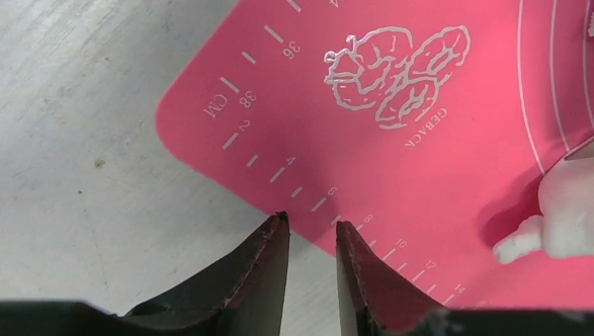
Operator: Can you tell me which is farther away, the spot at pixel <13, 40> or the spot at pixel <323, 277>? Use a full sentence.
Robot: Between the spot at pixel <13, 40> and the spot at pixel <323, 277>, the greater distance from the camera belongs to the spot at pixel <323, 277>.
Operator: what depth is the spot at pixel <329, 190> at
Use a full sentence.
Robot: The estimated depth of the spot at pixel <329, 190> from the camera is 15.0 centimetres.
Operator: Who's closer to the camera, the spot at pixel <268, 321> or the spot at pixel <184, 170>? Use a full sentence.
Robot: Of the spot at pixel <268, 321> and the spot at pixel <184, 170>, the lower depth value goes to the spot at pixel <268, 321>.
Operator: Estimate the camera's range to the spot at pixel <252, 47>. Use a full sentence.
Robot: The spot at pixel <252, 47> lies at roughly 12.5 centimetres from the camera.
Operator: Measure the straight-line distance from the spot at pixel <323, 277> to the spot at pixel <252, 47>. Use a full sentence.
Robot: The spot at pixel <323, 277> and the spot at pixel <252, 47> sit about 9.1 centimetres from each other.
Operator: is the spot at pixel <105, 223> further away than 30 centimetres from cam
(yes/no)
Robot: no
